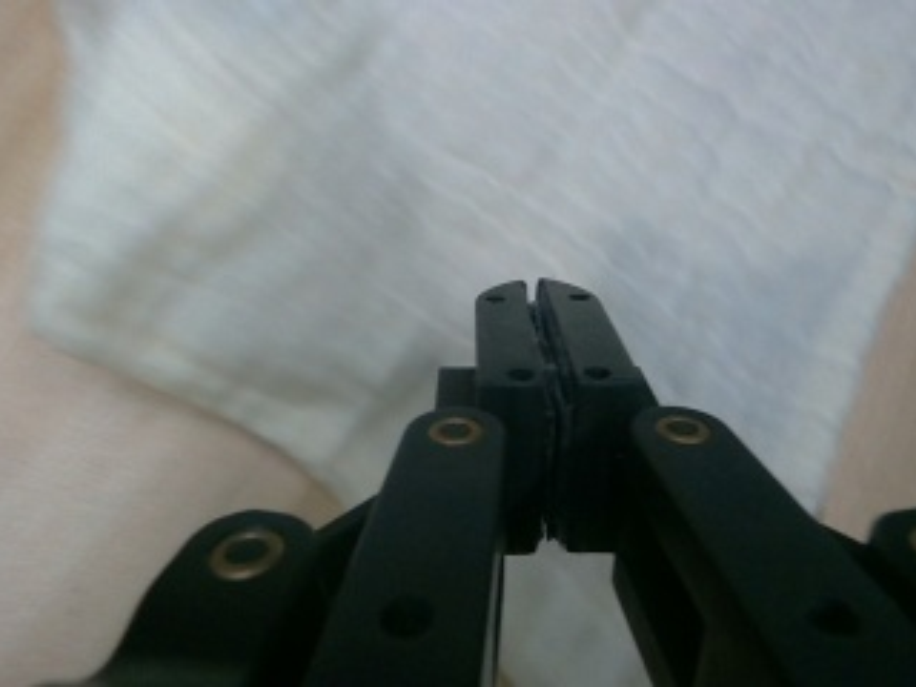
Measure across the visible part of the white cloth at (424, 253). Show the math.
Actual size: about 18.8 cm
Endpoints: (41, 253), (911, 253)
Apparent size = 911 - 41 = 870 px
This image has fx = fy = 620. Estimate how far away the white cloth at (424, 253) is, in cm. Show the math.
Depth = focal length * actual size / apparent size = 620 * 18.8 / 870 = 13.4 cm
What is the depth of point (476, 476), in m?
0.07
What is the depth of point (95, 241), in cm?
12.2
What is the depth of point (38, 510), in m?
0.11
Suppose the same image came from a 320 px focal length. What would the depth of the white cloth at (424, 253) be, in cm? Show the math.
Depth = focal length * actual size / apparent size = 320 * 18.8 / 870 = 6.9 cm
